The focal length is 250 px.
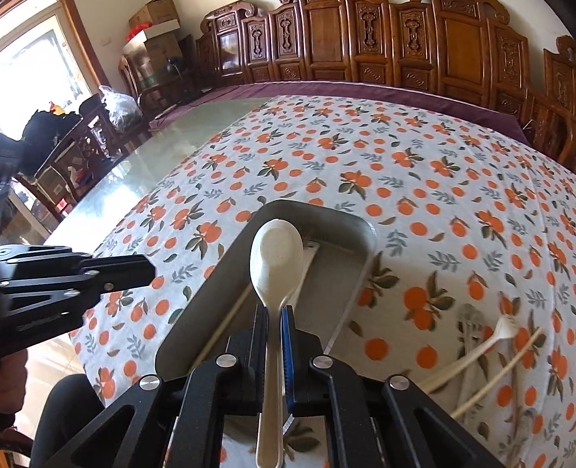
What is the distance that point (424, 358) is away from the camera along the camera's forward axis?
0.172 metres

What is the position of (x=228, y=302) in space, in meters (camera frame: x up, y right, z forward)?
(-0.068, -0.059, 0.234)

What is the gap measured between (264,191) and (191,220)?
0.120m

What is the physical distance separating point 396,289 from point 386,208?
0.114m

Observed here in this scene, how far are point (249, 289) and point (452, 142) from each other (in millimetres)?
455

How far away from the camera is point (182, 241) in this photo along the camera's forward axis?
325 millimetres

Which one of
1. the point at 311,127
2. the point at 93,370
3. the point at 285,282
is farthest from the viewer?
the point at 311,127

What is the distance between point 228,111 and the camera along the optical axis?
67.8 cm

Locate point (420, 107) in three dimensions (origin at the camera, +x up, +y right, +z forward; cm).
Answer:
(49.4, 51.1, 75.6)

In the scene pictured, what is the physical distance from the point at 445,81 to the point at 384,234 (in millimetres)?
1088

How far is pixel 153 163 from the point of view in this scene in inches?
21.76

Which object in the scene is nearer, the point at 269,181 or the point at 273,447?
the point at 273,447

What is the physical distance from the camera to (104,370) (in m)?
0.206

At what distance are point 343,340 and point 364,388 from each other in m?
0.141

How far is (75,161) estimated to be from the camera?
1.016 meters

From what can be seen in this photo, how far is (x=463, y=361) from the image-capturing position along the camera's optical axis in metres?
0.155

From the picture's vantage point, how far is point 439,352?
17.1cm

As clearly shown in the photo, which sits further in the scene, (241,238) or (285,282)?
(241,238)

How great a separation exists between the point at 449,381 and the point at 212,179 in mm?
443

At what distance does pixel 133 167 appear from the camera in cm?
58.7

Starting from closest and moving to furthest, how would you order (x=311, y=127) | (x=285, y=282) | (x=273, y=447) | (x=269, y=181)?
1. (x=273, y=447)
2. (x=285, y=282)
3. (x=269, y=181)
4. (x=311, y=127)

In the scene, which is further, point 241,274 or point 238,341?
point 241,274

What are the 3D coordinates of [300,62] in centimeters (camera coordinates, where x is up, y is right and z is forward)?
(98.0, 8.6, 115.8)
